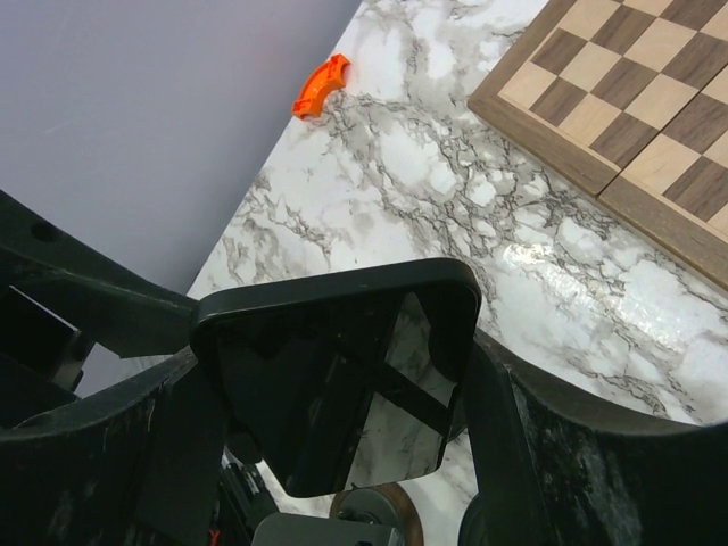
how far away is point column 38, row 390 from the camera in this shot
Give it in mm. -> 163
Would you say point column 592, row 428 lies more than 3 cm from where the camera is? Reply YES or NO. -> YES
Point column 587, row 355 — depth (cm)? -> 30.4
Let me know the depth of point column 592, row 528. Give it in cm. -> 6.5
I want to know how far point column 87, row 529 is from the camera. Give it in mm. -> 69
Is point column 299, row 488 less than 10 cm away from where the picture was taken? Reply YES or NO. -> NO
